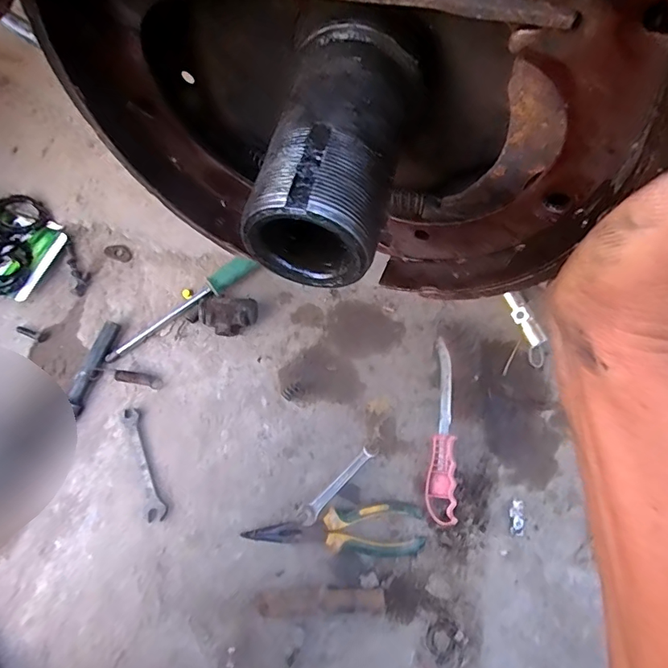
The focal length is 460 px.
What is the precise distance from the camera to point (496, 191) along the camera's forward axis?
7.70 inches

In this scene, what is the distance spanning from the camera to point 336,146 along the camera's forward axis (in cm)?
13.8

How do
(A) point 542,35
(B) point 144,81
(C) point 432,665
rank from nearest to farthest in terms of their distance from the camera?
(A) point 542,35, (B) point 144,81, (C) point 432,665

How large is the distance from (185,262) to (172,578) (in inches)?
14.95

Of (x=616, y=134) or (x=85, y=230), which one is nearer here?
(x=616, y=134)

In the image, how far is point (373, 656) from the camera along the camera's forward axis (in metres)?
0.47

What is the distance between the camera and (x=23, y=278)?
585 millimetres

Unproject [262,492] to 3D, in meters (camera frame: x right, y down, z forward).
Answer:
(-0.081, 0.180, 0.519)

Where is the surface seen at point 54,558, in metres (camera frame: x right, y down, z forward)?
(-0.304, 0.245, 0.497)

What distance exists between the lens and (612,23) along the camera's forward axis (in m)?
0.13

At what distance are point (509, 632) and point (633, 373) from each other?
0.45 meters

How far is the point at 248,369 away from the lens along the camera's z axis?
566mm

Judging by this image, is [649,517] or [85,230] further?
[85,230]

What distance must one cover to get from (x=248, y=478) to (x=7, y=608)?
0.912 feet

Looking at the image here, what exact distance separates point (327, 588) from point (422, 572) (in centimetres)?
10.5

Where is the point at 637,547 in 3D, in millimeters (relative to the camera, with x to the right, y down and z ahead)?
(106, 74, 159)

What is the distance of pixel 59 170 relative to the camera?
2.161ft

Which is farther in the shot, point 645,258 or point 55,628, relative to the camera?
point 55,628

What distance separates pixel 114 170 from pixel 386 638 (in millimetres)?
686

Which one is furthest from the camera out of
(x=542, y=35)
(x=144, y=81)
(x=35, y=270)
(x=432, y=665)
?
(x=35, y=270)

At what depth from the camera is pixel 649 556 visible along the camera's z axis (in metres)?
0.15

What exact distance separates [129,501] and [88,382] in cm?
15.1

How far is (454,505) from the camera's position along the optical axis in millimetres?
500
